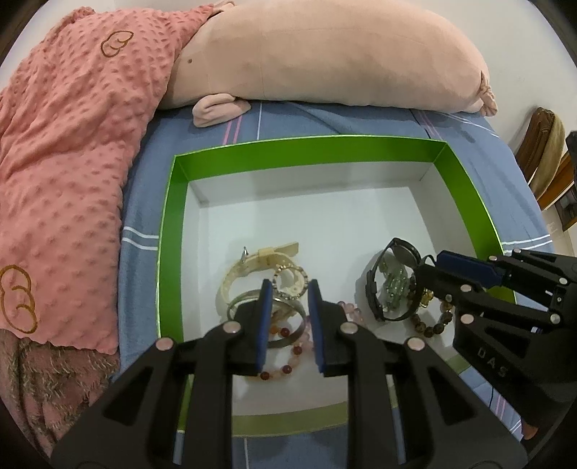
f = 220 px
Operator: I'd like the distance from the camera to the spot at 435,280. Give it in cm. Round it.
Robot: 12 centimetres
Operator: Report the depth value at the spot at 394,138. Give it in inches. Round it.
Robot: 7 inches
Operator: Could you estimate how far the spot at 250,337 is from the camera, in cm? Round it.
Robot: 8 centimetres
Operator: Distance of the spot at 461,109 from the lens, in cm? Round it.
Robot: 29 centimetres
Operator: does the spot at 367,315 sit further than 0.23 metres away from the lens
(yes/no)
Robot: No
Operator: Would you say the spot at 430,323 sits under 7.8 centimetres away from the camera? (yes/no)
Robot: No
